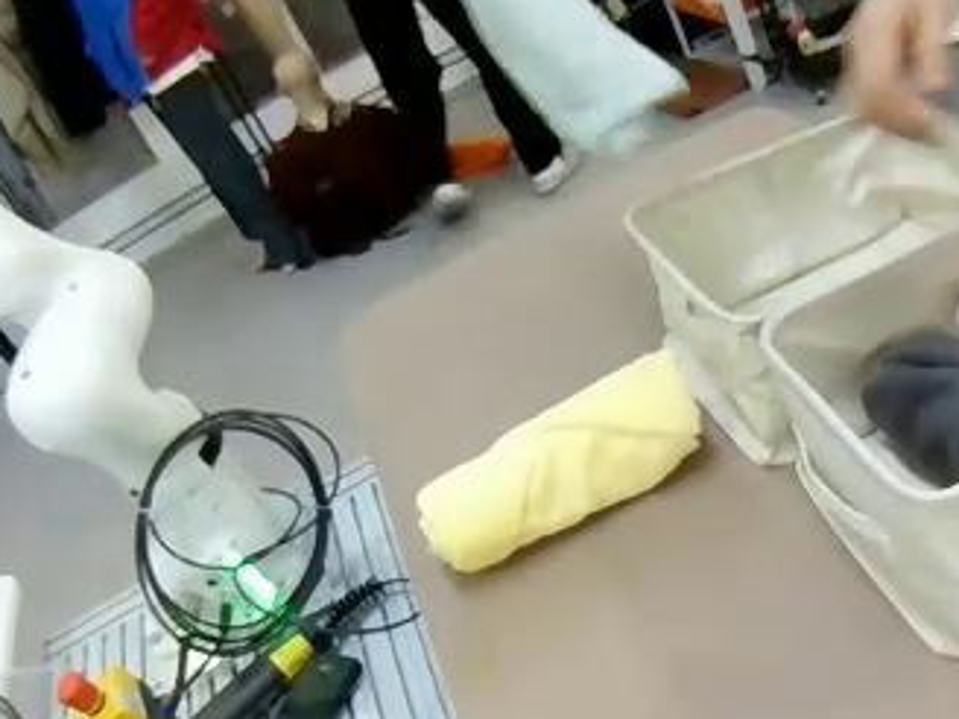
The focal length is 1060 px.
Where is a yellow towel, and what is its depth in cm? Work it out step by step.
Position in the image: (624, 434)
Endpoints: (427, 533), (694, 400)
Size in the image = √((694 - 427)² + (533 - 400)²) = 298 px
Physical size ≈ 22.0 cm
Depth = focal length × physical size / size in the image = 1060 × 22.0 / 298 = 78.3 cm
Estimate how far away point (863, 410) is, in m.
0.747
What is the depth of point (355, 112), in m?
3.441
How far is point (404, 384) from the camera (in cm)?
107.0
